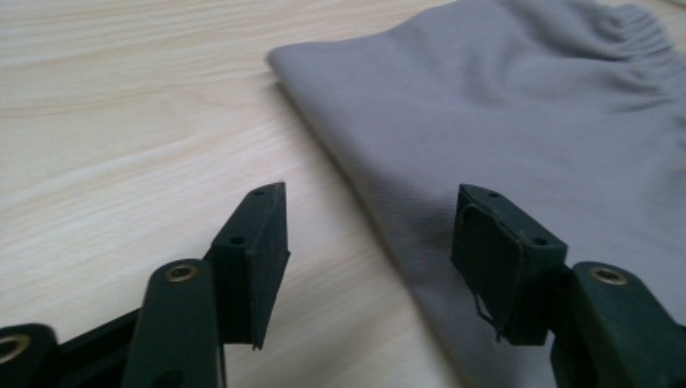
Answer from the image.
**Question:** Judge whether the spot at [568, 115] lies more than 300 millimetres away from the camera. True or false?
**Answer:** false

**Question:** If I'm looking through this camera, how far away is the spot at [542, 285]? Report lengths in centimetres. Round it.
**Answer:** about 7 centimetres

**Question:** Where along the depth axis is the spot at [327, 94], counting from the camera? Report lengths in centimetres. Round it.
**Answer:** about 13 centimetres

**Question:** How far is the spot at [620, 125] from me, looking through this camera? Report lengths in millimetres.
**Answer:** about 179 millimetres

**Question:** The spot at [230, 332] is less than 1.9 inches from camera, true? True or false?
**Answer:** false

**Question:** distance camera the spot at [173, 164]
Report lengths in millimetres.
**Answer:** about 132 millimetres

